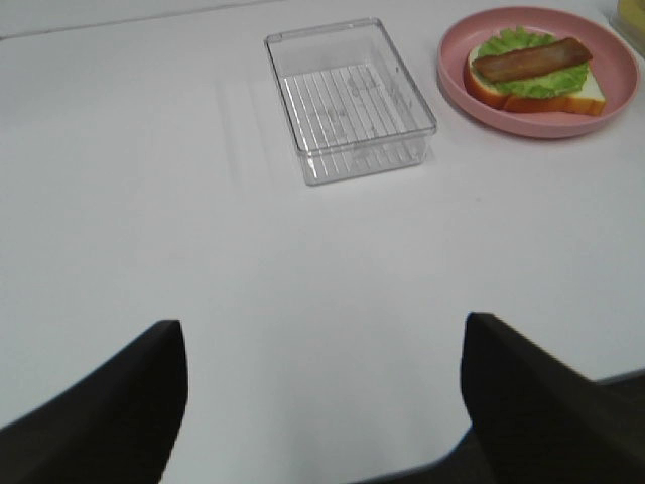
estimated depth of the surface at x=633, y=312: 393 mm
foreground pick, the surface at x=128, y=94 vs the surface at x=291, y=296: the surface at x=291, y=296
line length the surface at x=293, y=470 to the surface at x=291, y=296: 128 mm
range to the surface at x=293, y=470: 328 mm
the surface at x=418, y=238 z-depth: 441 mm
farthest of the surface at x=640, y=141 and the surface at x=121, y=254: the surface at x=640, y=141
